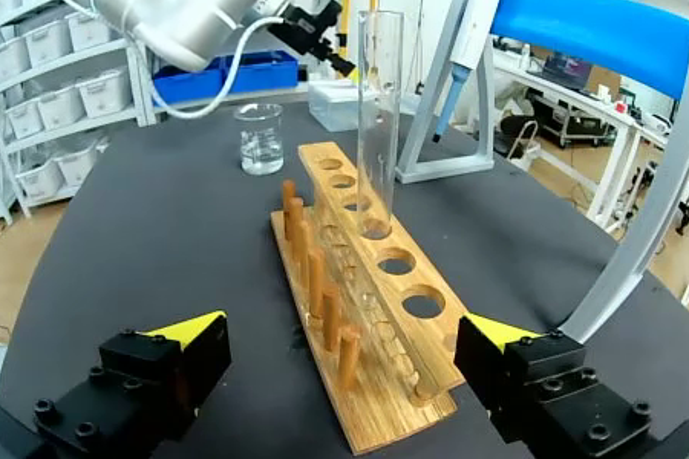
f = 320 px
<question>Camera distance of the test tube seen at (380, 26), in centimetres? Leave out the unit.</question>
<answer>13</answer>
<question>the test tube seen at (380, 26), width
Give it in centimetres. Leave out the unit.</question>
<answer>2</answer>
